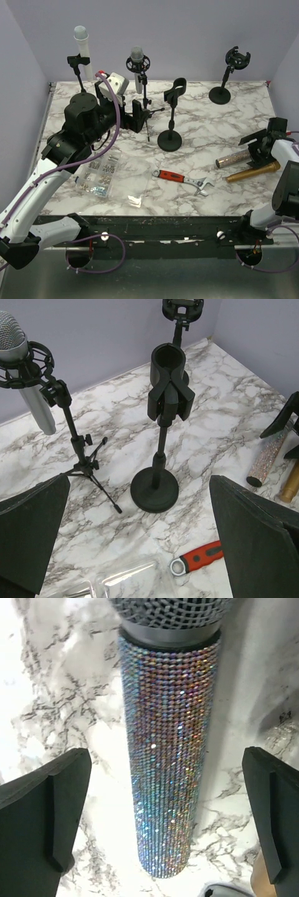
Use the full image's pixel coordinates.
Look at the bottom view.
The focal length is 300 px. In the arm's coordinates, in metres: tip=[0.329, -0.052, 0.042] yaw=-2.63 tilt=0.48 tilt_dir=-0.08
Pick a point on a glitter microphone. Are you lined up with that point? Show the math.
Glitter microphone: at (169, 720)
Spot straight below the gripper: (166, 754)
Gap right in the picture: about 0.009 m
Gap up in the picture: about 0.032 m
Picture right, in the arm's axes = (cos(yaw), sin(yaw)) = (cos(-2.63), sin(-2.63)) = (-0.872, -0.490)
Picture up, in the arm's axes = (-sin(yaw), cos(yaw)) = (0.490, -0.872)
Move = gap right * picture right + gap up * picture up = 0.009 * (-0.872, -0.490) + 0.032 * (0.490, -0.872) = (0.008, -0.032) m
Goal = tip + move = (0.329, -0.052) + (0.008, -0.032) = (0.337, -0.084) m
Length of the move = sqrt(0.008^2 + (-0.032)^2) = 0.033 m
Lined up (within 0.02 m)? 0.033 >= 0.02, so no
